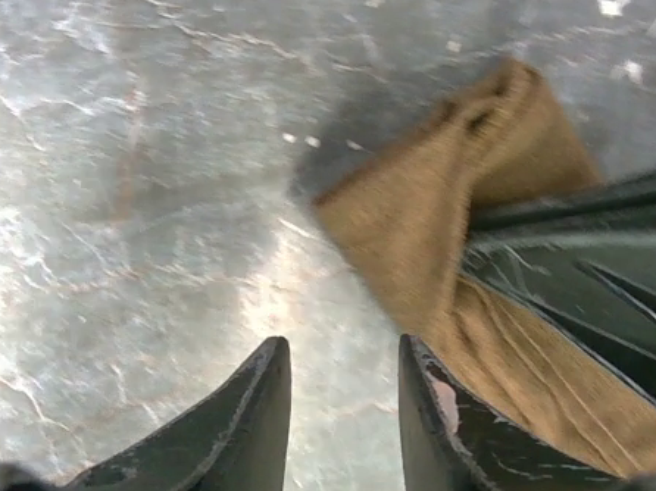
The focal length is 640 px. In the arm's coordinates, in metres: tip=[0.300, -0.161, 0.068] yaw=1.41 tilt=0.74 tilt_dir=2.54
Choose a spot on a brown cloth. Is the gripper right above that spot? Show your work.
Brown cloth: pixel (493, 152)
Going straight down, the gripper lands at: (276, 293)
Offset right in the picture ~ 0.064 m
Offset up in the picture ~ 0.043 m
Picture right, in the arm's axes = (cos(yaw), sin(yaw)) = (cos(1.41), sin(1.41)) = (0.160, 0.987)
Picture up, in the arm's axes = (-sin(yaw), cos(yaw)) = (-0.987, 0.160)
Move = offset right * picture right + offset up * picture up = 0.064 * (0.160, 0.987) + 0.043 * (-0.987, 0.160) = (-0.032, 0.070) m
Target = tip + move = (0.300, -0.161) + (-0.032, 0.070) = (0.268, -0.091) m
Length of the move = sqrt((-0.032)**2 + 0.070**2) = 0.077 m
Lined up (within 0.02 m)? 0.077 >= 0.02, so no
